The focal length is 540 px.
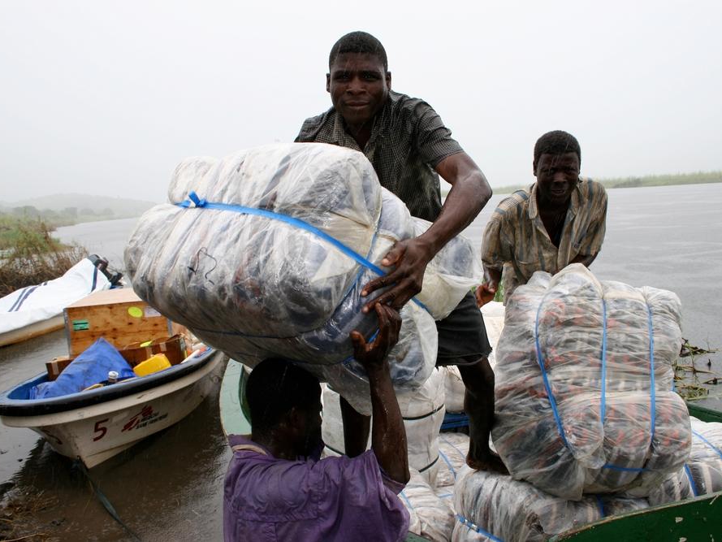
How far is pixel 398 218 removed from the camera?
4.65ft

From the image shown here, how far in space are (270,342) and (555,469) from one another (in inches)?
50.7

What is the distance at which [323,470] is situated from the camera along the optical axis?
1310 millimetres

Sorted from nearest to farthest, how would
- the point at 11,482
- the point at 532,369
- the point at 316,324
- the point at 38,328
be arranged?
the point at 316,324 < the point at 532,369 < the point at 11,482 < the point at 38,328

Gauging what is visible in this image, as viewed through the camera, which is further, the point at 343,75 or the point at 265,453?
the point at 343,75

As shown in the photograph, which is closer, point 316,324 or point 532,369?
point 316,324

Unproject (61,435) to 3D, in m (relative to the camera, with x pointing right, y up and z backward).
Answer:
(-2.69, -1.48, -4.88)

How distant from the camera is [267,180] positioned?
130 centimetres

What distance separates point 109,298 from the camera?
5.93 metres

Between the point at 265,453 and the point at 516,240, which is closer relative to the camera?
the point at 265,453

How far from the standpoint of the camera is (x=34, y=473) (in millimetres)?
5457

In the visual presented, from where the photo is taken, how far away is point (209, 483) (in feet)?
16.6

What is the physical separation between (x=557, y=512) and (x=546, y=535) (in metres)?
0.10

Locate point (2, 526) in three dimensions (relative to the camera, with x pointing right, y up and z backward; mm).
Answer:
(-2829, -2010, -4291)

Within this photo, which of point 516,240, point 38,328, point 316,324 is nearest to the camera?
point 316,324

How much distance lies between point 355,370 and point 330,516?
0.35 metres

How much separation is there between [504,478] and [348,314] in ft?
4.71

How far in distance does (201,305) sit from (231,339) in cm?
20

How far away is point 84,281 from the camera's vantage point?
10725 millimetres

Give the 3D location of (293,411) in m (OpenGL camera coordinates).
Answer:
(-0.18, -0.38, -1.46)

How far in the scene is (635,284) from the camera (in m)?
9.76

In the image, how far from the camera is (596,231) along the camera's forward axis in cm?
288

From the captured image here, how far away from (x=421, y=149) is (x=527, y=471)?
1320mm
